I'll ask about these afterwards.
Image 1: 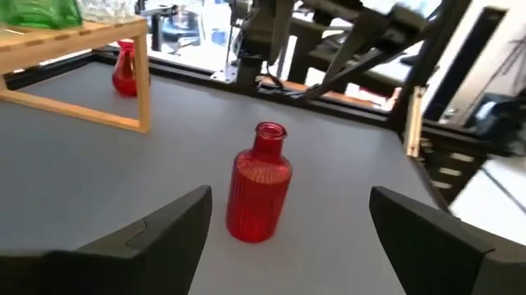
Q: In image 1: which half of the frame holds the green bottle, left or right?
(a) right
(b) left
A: (b)
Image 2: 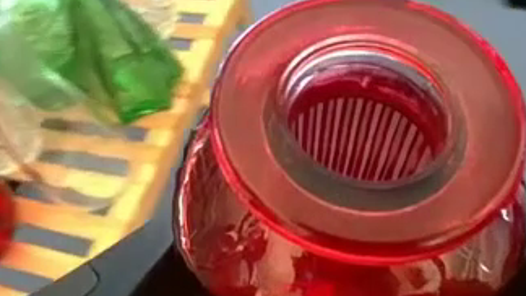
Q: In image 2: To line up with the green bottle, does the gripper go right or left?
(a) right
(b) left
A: (b)
